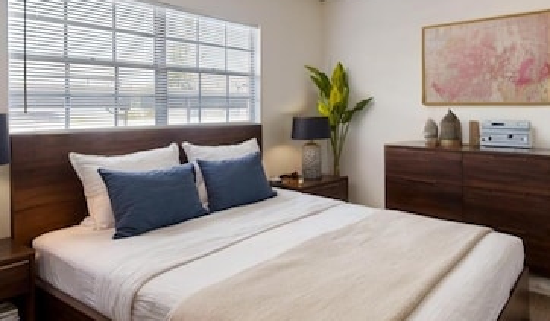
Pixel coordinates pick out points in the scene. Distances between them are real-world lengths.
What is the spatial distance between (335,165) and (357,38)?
1.45 m

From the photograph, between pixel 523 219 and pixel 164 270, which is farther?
pixel 523 219

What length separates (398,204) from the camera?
3.52 m

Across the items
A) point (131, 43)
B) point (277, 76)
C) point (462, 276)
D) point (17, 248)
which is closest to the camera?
point (462, 276)

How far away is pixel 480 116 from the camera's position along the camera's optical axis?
3354 millimetres

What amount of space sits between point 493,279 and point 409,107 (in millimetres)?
2567

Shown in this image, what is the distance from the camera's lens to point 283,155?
4.29m

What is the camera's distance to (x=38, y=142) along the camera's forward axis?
8.98 feet

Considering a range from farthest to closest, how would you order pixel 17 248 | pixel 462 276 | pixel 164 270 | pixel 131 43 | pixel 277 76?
pixel 277 76 → pixel 131 43 → pixel 17 248 → pixel 164 270 → pixel 462 276

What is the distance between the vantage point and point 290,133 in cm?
433

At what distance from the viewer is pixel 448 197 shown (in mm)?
3148

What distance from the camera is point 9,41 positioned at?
8.77 ft

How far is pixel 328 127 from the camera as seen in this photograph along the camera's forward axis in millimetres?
4169

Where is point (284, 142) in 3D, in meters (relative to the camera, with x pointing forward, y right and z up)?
(4.31, 0.15, 0.21)

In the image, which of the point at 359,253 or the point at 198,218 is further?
the point at 198,218

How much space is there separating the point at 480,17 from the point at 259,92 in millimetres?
2248

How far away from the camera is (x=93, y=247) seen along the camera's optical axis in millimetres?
2316

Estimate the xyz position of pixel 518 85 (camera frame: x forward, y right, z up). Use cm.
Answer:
(307, 215, 66)

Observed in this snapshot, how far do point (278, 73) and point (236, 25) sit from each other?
0.65 m

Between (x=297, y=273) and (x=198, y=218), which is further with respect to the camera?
(x=198, y=218)

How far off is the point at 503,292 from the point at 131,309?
1.63 metres

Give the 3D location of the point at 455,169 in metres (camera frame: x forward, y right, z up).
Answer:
(3.08, 1.53, -0.08)

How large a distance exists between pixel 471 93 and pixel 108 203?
3046 mm
